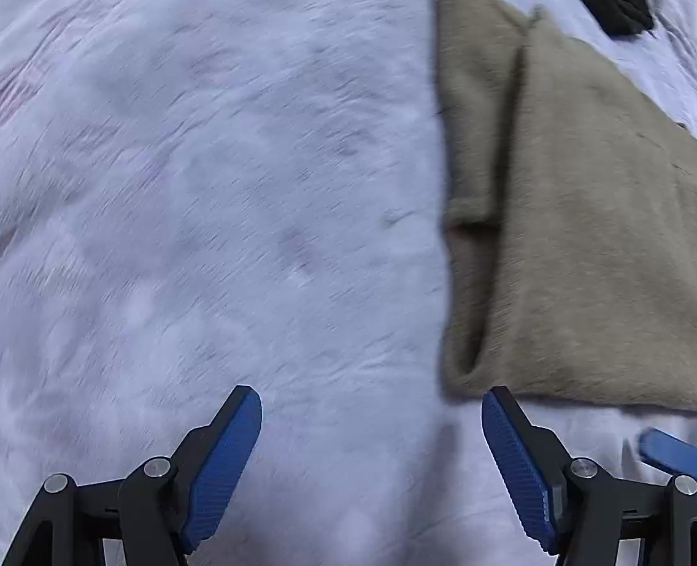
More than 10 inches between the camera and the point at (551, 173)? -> No
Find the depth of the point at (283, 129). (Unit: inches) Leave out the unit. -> 5.8
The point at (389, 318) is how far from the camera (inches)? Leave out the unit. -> 5.5
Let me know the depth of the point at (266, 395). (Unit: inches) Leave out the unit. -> 4.8
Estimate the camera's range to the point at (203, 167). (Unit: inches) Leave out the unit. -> 5.3
